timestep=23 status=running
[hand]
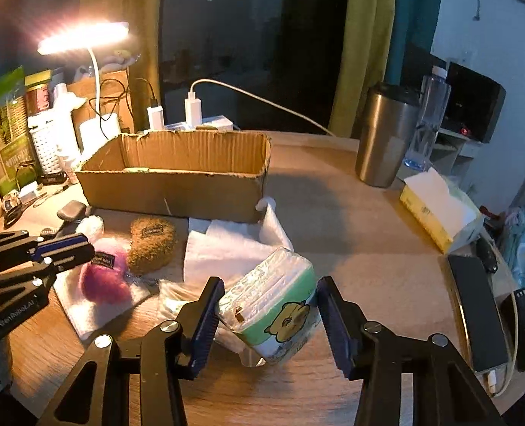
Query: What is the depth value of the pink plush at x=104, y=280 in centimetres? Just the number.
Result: 17.3
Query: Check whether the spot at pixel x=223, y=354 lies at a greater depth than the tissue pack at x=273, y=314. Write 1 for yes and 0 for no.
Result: 1
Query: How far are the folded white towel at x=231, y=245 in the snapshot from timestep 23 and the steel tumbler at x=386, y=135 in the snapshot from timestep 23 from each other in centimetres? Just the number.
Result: 26.9
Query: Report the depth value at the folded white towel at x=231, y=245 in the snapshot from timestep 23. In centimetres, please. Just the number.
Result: 21.4
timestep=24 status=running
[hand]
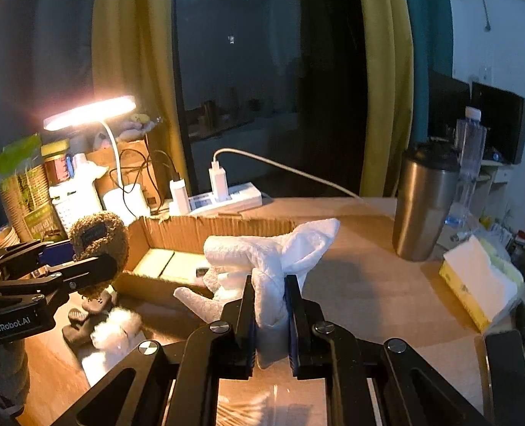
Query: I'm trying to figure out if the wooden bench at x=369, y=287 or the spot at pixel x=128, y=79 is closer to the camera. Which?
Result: wooden bench at x=369, y=287
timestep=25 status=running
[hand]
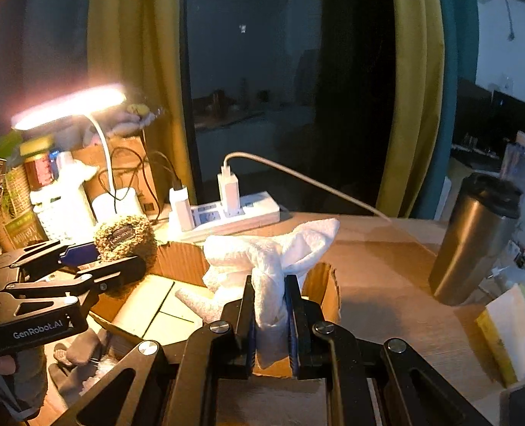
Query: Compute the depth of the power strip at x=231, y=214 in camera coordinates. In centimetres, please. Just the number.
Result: 39.4
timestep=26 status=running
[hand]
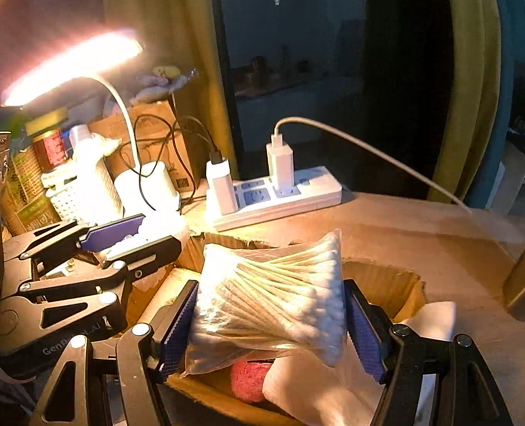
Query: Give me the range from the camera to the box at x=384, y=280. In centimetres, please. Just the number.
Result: 16.5
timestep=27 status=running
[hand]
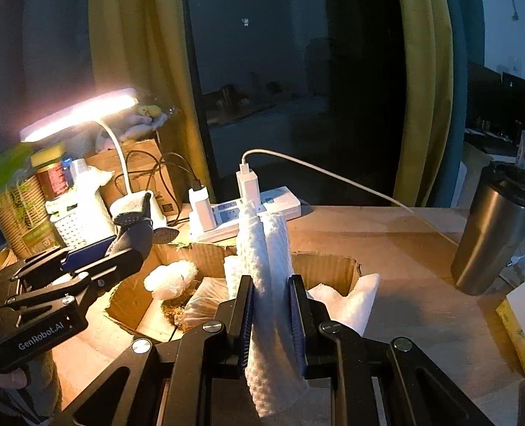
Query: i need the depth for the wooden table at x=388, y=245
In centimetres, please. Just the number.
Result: 31.9
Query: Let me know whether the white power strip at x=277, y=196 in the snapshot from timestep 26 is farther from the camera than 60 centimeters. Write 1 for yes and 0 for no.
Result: 0
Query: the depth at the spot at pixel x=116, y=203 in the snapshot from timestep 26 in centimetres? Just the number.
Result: 34.8
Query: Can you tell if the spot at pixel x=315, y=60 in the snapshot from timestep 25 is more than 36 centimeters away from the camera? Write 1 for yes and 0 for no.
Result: 1
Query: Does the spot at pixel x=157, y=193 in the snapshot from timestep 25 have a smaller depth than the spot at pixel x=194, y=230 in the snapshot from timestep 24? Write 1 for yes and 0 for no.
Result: 0
